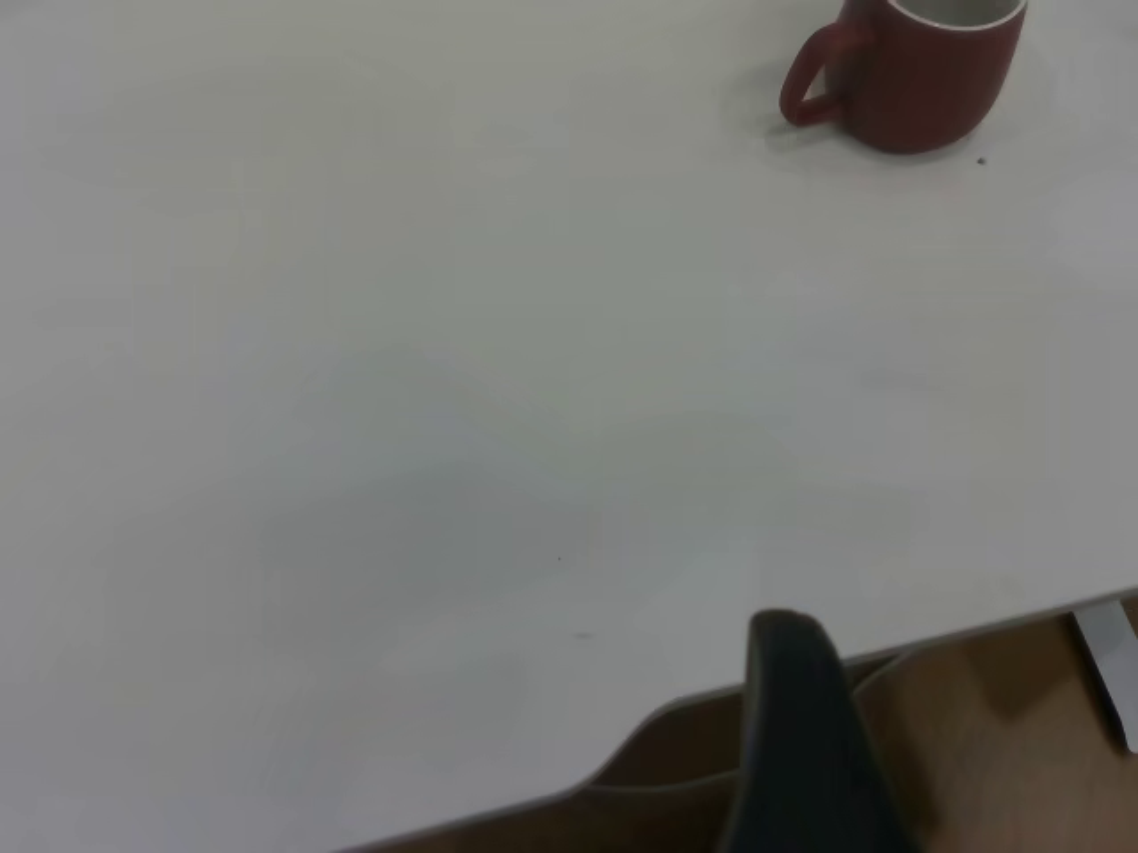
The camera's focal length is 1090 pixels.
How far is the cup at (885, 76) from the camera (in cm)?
54.8
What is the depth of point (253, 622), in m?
0.459
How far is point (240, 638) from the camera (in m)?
0.456
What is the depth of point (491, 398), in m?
0.511
